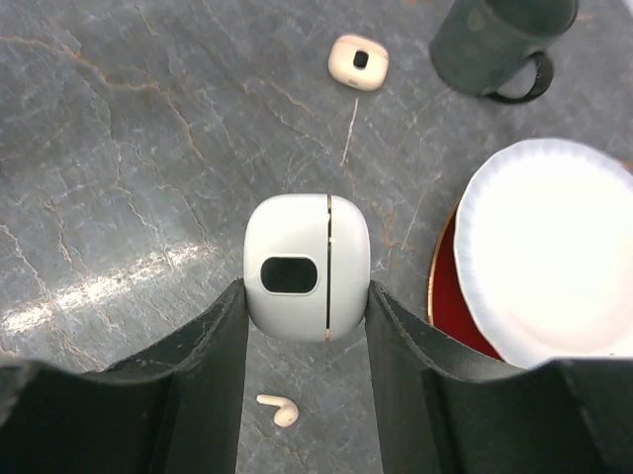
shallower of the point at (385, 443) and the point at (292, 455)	the point at (385, 443)
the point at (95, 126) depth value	0.306 m
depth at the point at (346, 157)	0.339 m
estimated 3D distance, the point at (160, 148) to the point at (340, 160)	0.150 m
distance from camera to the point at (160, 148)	0.312 m
